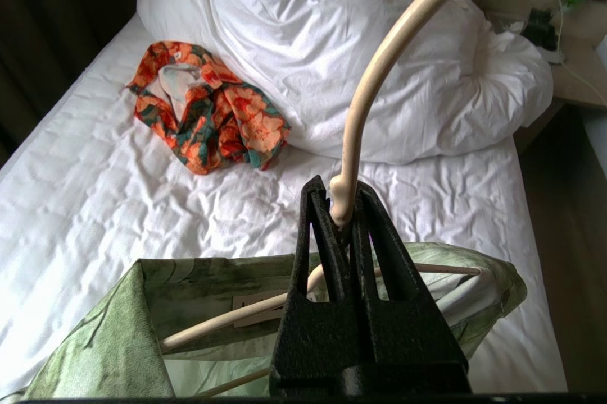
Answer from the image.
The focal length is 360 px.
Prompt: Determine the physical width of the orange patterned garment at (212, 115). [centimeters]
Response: Best guess: 22.9 centimeters.

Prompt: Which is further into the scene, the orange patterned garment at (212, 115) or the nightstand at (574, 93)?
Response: the nightstand

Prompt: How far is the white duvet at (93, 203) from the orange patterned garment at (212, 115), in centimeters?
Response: Close to 29.9 centimeters.

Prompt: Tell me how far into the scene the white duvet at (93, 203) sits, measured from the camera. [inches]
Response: It's 28.7 inches away.

